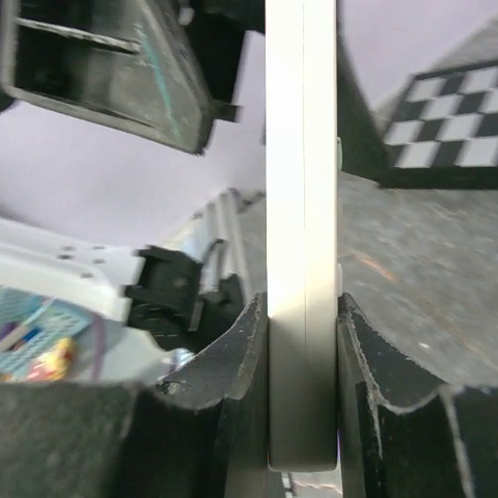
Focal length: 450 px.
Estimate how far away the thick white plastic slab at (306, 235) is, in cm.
12.4
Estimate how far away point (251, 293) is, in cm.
57.8
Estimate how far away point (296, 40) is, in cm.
12.1
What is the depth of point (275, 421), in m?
0.119
